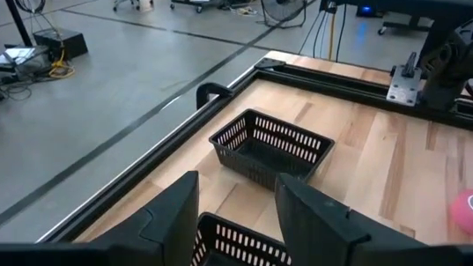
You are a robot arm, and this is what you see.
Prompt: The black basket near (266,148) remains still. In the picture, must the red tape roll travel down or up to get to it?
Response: up

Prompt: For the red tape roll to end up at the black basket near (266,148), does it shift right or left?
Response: left

